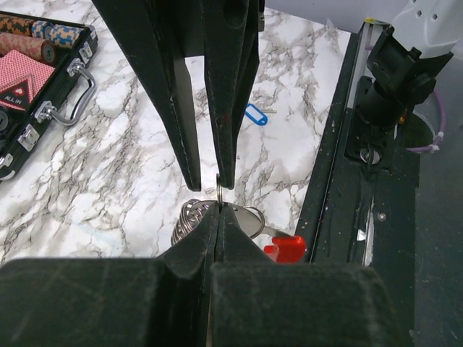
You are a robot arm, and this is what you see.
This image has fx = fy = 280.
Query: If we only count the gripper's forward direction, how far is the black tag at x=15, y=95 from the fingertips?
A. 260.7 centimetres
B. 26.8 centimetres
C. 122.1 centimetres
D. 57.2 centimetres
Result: B
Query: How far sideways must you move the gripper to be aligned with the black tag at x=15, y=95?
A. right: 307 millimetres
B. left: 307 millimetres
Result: B
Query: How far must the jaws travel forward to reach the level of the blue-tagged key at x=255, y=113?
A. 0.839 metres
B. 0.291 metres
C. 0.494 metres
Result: B
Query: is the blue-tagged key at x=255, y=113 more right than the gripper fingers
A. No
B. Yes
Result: B
